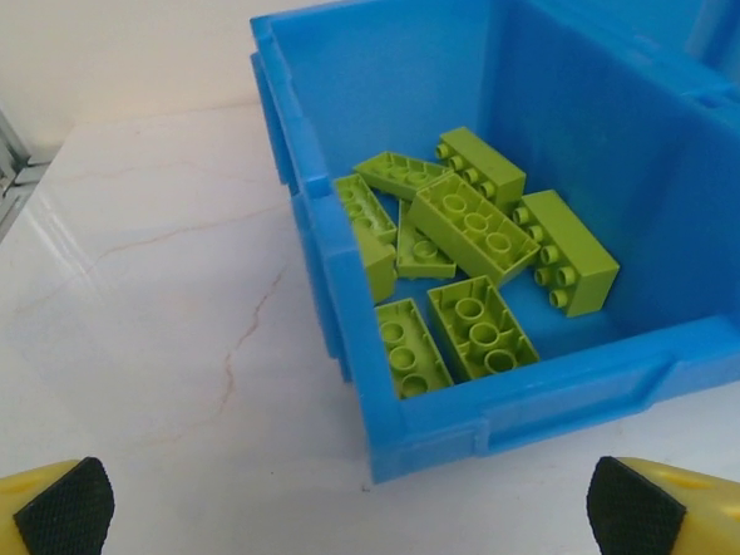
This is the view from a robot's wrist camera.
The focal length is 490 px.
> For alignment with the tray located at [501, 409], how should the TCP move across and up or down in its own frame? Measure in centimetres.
Right 5.4 centimetres, then down 3.5 centimetres
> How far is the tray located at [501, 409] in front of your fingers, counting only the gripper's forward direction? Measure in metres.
0.067 metres
